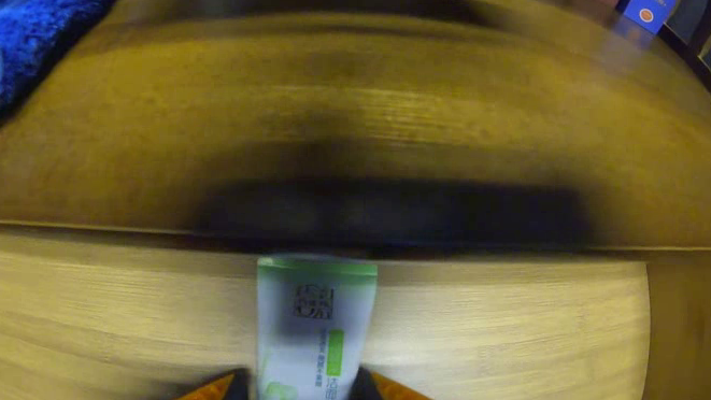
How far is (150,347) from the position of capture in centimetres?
13.0

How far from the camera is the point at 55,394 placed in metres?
0.109

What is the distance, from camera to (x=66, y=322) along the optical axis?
12.7 centimetres

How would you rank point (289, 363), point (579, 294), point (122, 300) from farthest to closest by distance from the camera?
point (579, 294) > point (122, 300) > point (289, 363)

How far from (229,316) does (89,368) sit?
0.289 ft

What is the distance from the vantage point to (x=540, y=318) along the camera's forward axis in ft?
0.518

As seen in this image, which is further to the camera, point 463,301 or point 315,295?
point 463,301

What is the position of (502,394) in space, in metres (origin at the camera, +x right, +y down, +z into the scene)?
(0.080, 0.108, 0.142)

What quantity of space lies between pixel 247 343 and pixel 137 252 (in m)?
0.075

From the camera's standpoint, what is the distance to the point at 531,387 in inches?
5.69

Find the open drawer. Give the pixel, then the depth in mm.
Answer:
(94, 339), 127 mm

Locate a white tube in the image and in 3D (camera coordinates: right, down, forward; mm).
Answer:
(308, 372), at (-16, 72, 113)

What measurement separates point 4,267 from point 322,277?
0.662 ft

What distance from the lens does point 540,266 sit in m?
0.168

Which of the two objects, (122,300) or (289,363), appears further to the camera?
(122,300)

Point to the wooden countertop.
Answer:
(361,114)

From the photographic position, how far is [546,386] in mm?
146

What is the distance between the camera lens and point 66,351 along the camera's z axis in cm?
12.1

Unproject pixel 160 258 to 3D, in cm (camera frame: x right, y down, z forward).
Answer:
(-9.2, 3.1, 14.7)

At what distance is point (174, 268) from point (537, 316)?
0.185 m
